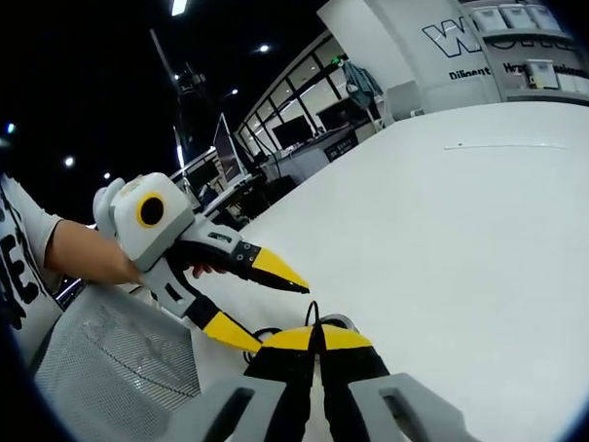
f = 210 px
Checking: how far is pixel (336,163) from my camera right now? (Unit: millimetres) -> It's 705 mm away.
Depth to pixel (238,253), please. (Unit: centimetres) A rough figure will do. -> 17 cm, roughly.
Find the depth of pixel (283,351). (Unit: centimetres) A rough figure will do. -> About 7 cm.
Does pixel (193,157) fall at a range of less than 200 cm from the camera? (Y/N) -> N.
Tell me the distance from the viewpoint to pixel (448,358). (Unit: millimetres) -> The depth is 80 mm.
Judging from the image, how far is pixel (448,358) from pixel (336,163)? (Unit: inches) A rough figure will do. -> Estimated: 27 in.
